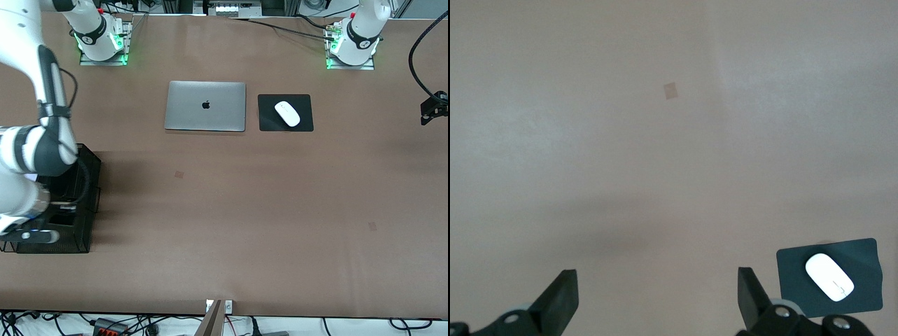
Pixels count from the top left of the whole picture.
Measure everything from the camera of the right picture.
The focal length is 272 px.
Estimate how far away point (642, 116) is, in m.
0.548
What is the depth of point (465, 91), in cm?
55.6
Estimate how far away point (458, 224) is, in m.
0.588
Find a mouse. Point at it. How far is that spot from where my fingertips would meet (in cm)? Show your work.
Where the fingertips would meet: at (659, 273), depth ≈ 16.4 cm
Mouse: at (829, 276), depth ≈ 54.2 cm
Forward = object depth - fingertip depth = 54.2 - 16.4 = 37.8 cm
Right of the fingertips ≈ 32.0 cm
Down from the fingertips ≈ 15.1 cm
Total distance = √(forward² + right² + down²) = √(37.8² + 32.0² + 15.1²) = 51.8 cm
